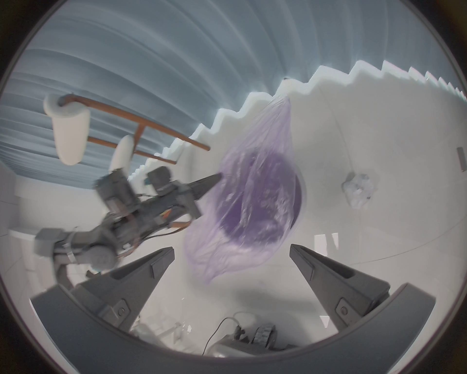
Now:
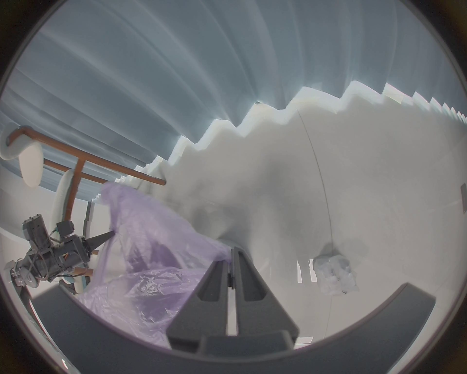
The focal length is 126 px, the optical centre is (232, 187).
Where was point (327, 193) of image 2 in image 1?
[345, 138]
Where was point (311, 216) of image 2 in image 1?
[335, 153]
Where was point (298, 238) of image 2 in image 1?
[329, 169]
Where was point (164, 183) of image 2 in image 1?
[209, 149]
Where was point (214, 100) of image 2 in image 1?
[257, 76]
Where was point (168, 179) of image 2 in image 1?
[211, 145]
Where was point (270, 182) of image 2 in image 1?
[304, 133]
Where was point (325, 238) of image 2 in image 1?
[348, 168]
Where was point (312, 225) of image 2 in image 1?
[337, 159]
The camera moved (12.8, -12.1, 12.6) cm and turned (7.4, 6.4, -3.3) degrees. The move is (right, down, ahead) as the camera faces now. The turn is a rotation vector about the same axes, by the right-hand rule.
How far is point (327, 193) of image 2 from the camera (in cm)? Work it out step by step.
Same point in image 1: (345, 138)
Lens distortion: too large to triangulate
Depth by eye ≈ 26.9 cm
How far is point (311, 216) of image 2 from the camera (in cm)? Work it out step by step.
Same point in image 1: (335, 153)
Lens distortion: too large to triangulate
Depth by eye ≈ 27.8 cm
